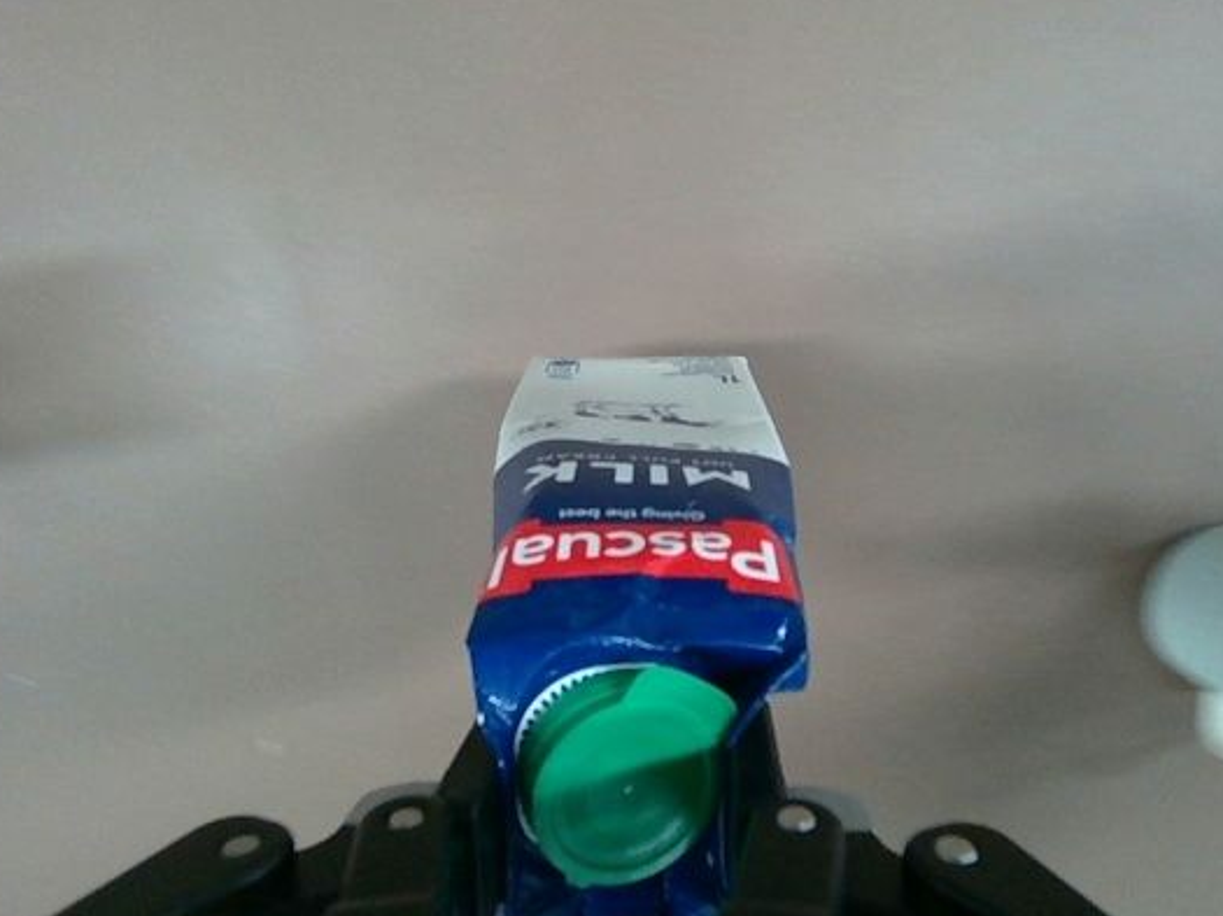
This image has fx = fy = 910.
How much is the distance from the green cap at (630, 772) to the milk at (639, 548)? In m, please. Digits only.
0.035
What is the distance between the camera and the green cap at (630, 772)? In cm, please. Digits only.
12.8
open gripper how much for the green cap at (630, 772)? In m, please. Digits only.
0.030
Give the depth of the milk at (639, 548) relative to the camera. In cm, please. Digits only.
14.7
